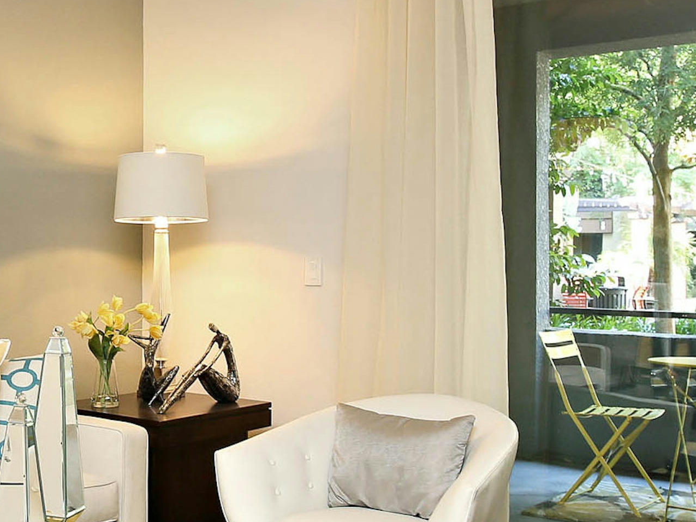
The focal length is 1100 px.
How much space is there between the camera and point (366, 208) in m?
4.02

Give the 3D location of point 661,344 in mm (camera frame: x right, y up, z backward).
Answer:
(957, -264, -3785)

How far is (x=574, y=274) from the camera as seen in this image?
12.8 feet

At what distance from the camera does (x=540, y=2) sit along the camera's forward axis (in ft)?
13.1

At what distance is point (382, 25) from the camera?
4.00 m

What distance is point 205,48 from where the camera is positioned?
4.51m

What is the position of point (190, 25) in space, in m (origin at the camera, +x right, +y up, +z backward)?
(-0.65, 0.98, -4.55)

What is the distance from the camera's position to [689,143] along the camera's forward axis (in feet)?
12.3

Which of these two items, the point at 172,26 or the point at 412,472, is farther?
the point at 172,26

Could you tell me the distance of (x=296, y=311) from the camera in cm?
429

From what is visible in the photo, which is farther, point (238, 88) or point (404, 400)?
point (238, 88)

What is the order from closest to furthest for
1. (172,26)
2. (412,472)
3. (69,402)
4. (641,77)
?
(69,402)
(412,472)
(641,77)
(172,26)

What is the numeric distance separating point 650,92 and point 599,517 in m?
1.39

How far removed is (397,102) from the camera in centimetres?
395

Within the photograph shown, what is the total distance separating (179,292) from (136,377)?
0.40 meters

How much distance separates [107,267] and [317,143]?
102 centimetres

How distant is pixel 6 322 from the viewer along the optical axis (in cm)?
399

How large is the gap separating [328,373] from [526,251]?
841mm

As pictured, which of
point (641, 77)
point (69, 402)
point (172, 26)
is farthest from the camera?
point (172, 26)

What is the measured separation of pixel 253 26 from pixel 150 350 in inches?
53.8

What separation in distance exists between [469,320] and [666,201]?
70cm

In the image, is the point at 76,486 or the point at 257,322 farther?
the point at 257,322

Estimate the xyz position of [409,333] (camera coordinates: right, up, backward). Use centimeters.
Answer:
(19, -25, -392)
